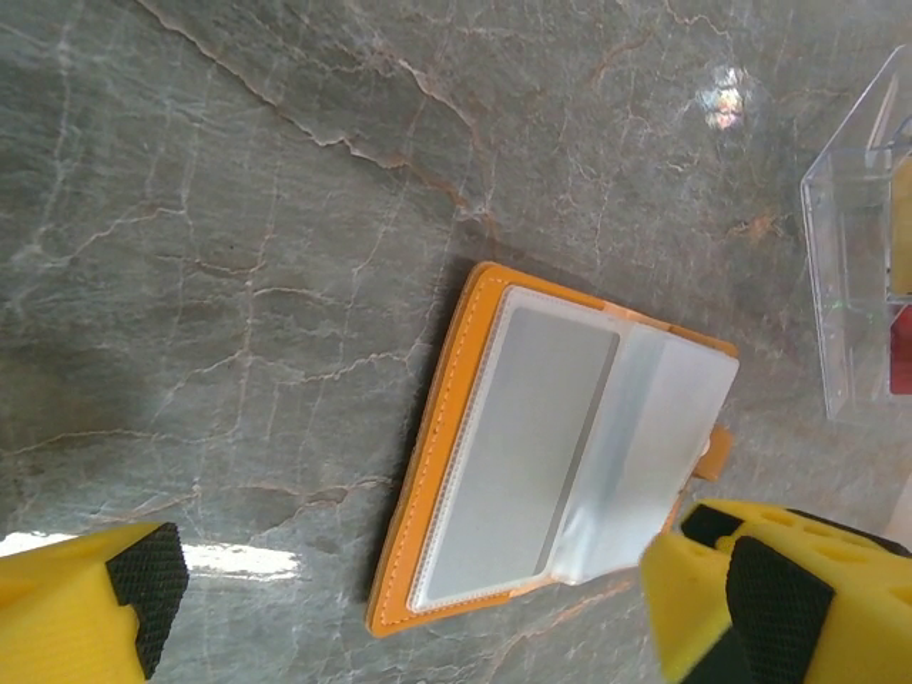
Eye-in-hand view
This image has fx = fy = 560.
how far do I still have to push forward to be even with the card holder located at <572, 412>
8 cm from the fingertips.
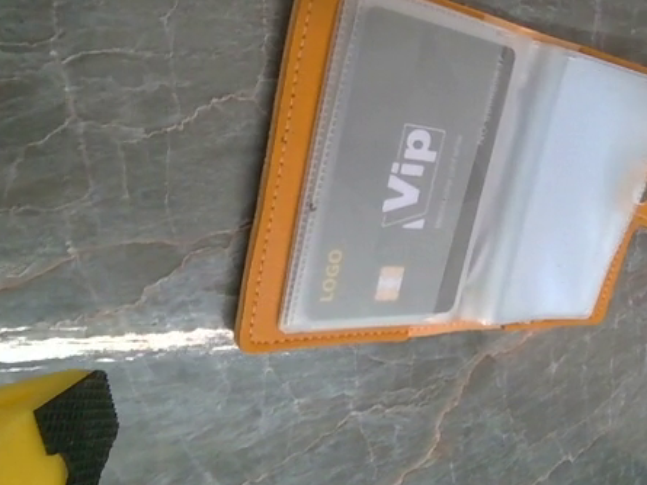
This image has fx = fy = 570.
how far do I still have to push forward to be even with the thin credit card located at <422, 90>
8 cm from the fingertips.
